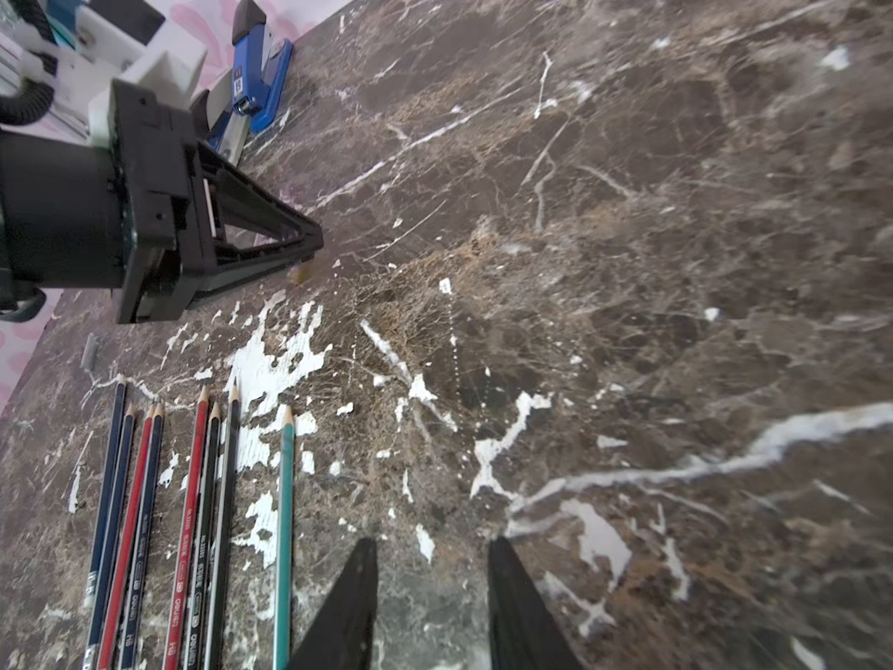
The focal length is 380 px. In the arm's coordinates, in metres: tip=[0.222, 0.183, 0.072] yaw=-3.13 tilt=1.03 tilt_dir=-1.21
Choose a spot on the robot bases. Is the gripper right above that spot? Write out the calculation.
Robot bases: at (98, 108)
Going straight down, the gripper lands at: (514, 557)
Gap right in the picture ≈ -0.119 m
Gap up in the picture ≈ 0.153 m
Picture right, in the arm's axes = (cos(yaw), sin(yaw)) = (cos(-3.13), sin(-3.13)) = (-1.000, -0.012)
Picture up, in the arm's axes = (-sin(yaw), cos(yaw)) = (0.012, -1.000)
Move = gap right × picture right + gap up × picture up = -0.119 × (-1.000, -0.012) + 0.153 × (0.012, -1.000) = (0.121, -0.152) m
Goal = tip + move = (0.222, 0.183) + (0.121, -0.152) = (0.343, 0.031) m
Distance to move = √(0.121² + (-0.152)²) = 0.194 m
Lined up (within 0.02 m)? 0.194 ≥ 0.02, so no
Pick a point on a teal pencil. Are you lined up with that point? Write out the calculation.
Teal pencil: at (284, 530)
Going straight down, the gripper lands at: (514, 557)
Gap right in the picture ≈ -0.120 m
Gap up in the picture ≈ 0.009 m
Picture right, in the arm's axes = (cos(yaw), sin(yaw)) = (cos(-3.13), sin(-3.13)) = (-1.000, -0.012)
Picture up, in the arm's axes = (-sin(yaw), cos(yaw)) = (0.012, -1.000)
Move = gap right × picture right + gap up × picture up = -0.120 × (-1.000, -0.012) + 0.009 × (0.012, -1.000) = (0.120, -0.008) m
Goal = tip + move = (0.222, 0.183) + (0.120, -0.008) = (0.342, 0.175) m
Distance to move = √(0.120² + (-0.008)²) = 0.120 m
Lined up (within 0.02 m)? 0.120 ≥ 0.02, so no
